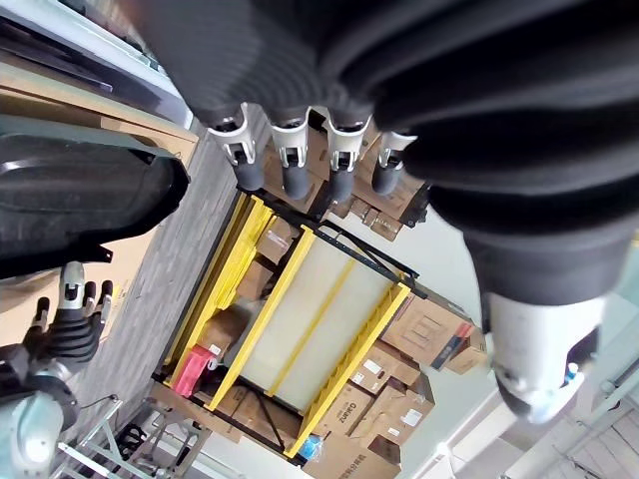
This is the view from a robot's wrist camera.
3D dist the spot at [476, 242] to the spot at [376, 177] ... 102 mm
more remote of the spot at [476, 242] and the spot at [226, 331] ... the spot at [226, 331]
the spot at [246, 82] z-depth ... 78 mm
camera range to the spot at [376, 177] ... 173 mm
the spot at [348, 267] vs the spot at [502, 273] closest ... the spot at [502, 273]
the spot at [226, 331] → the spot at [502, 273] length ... 2456 mm
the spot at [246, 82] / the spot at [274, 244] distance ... 1996 mm
